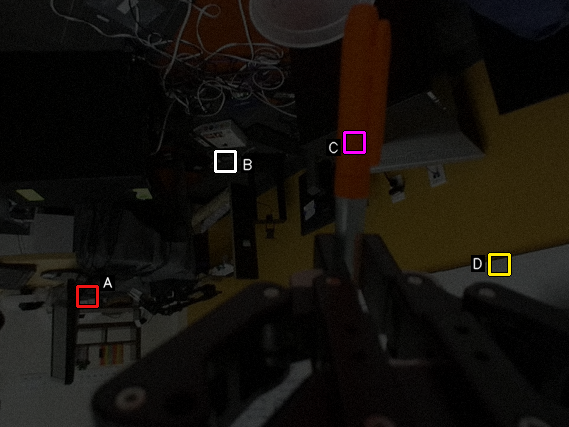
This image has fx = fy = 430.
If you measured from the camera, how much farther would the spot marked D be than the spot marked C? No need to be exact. 143 cm
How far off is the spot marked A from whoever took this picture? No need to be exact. 234 cm
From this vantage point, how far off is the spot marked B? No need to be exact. 259 cm
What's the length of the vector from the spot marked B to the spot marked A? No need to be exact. 108 cm
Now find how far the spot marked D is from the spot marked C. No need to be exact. 162 cm
